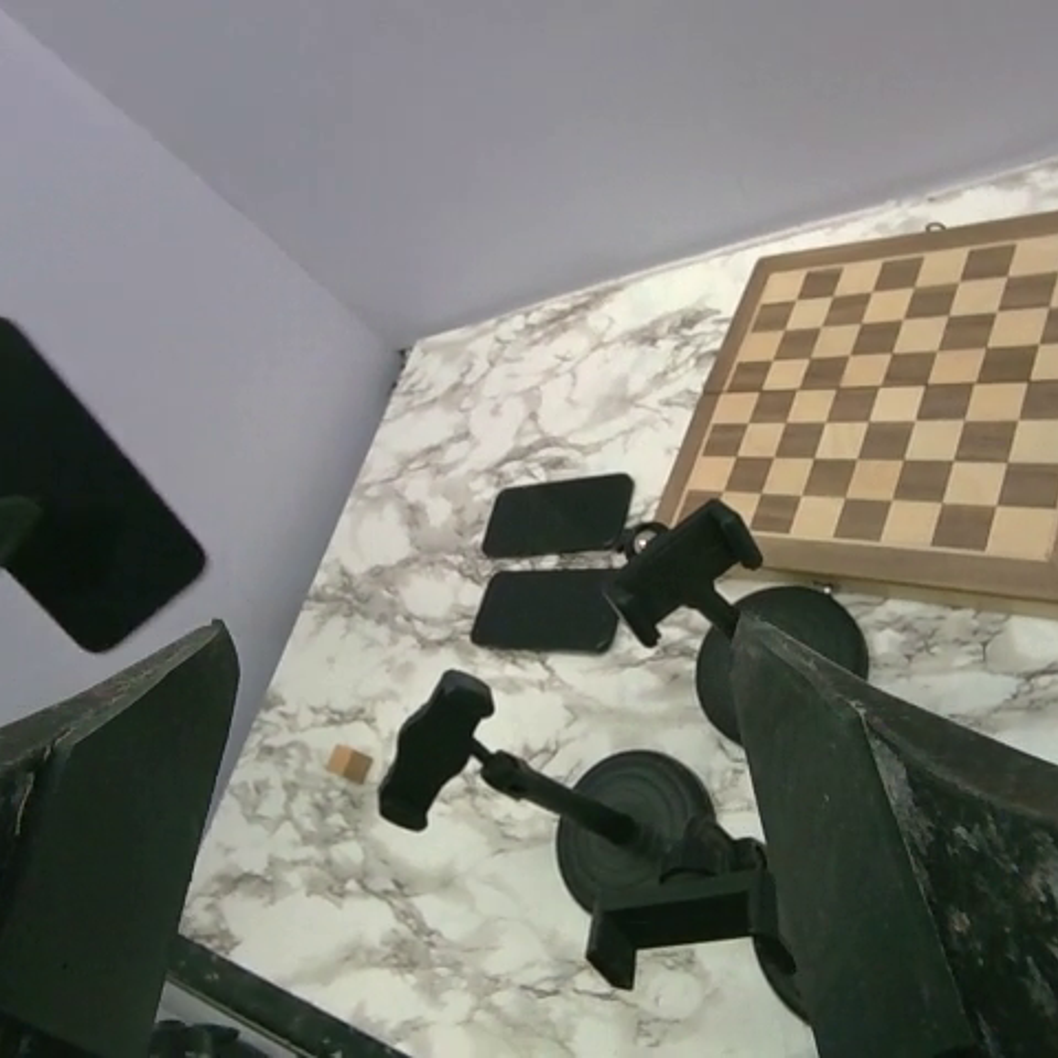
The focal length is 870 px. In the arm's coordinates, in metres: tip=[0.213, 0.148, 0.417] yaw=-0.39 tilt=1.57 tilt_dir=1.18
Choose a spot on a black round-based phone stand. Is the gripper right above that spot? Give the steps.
Black round-based phone stand: at (803, 611)
Where the gripper would land: (1019, 1020)
Gap right in the image: about -0.042 m
Gap up in the image: about 0.236 m
Image right, in the arm's axes = (cos(yaw), sin(yaw)) = (cos(-0.39), sin(-0.39)) = (0.925, -0.380)
Image up, in the arm's axes = (-sin(yaw), cos(yaw)) = (0.380, 0.925)
Move = gap right * image right + gap up * image up = -0.042 * (0.925, -0.380) + 0.236 * (0.380, 0.925) = (0.051, 0.234) m
Target = tip + move = (0.213, 0.148) + (0.051, 0.234) = (0.264, 0.382) m
Length of the move = sqrt(0.051^2 + 0.234^2) = 0.239 m
Lined up (within 0.02 m)? 0.239 >= 0.02, so no
